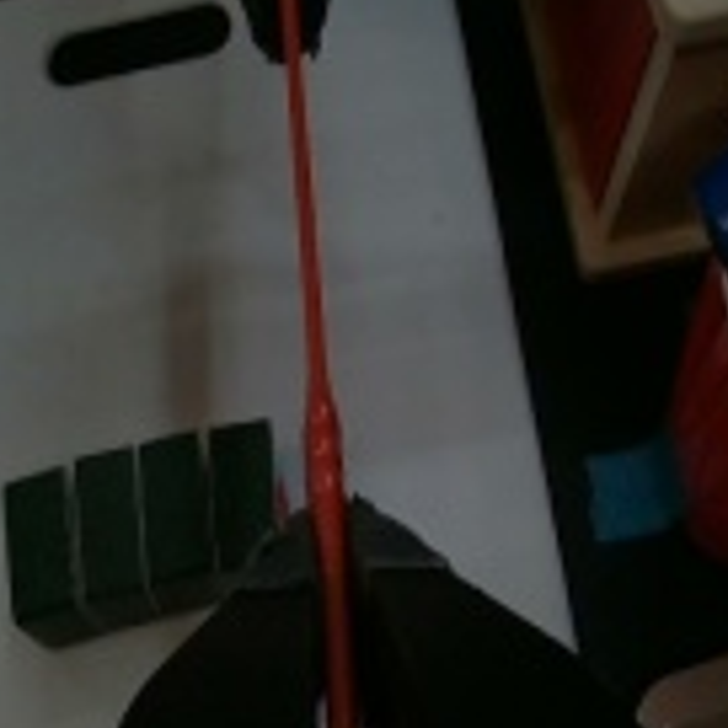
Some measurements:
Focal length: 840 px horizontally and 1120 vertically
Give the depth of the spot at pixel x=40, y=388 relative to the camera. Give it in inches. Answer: 12.3 in
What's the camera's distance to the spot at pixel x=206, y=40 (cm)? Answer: 35.8 cm
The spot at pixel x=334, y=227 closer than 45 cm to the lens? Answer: yes
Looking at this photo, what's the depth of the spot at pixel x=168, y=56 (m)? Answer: 0.356 m
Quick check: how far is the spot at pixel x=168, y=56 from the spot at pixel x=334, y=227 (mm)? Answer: 95 mm
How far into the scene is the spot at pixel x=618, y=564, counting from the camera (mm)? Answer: 283 mm
